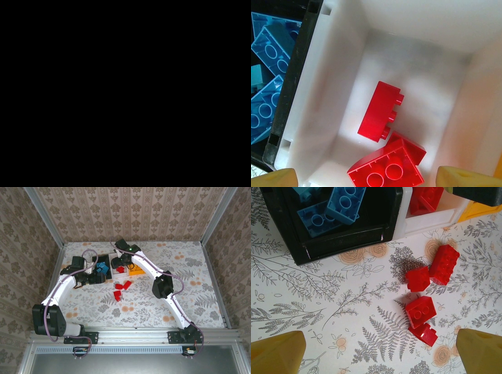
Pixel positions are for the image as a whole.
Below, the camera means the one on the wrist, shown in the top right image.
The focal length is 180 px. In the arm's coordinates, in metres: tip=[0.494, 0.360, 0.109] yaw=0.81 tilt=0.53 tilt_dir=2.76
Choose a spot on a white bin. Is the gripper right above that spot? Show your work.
White bin: pixel (331, 68)
Spot straight below the gripper: (377, 158)
Error right in the picture ≈ -0.029 m
Error up in the picture ≈ 0.066 m
Picture right, in the arm's axes = (cos(yaw), sin(yaw)) = (cos(0.81), sin(0.81)) = (0.689, 0.724)
Picture up, in the arm's axes = (-sin(yaw), cos(yaw)) = (-0.724, 0.689)
Move = error right × picture right + error up × picture up = -0.029 × (0.689, 0.724) + 0.066 × (-0.724, 0.689) = (-0.068, 0.024) m
Target = tip + move = (0.494, 0.360) + (-0.068, 0.024) = (0.426, 0.384) m
Distance to move = √((-0.068)² + 0.024²) = 0.072 m
Lined up (within 0.02 m)? 0.072 ≥ 0.02, so no
